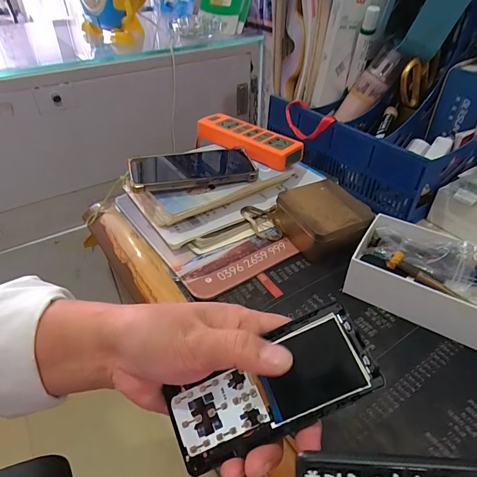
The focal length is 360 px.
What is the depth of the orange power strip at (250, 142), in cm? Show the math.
Endpoints: (197, 124), (302, 158)
True size: about 17.2 cm
Apparent size = sqrt((302 - 197)^2 + (158 - 124)^2) = 110 px
Distance = focal length * true size / apparent size = 360 * 17.2 / 110 = 56.3 cm
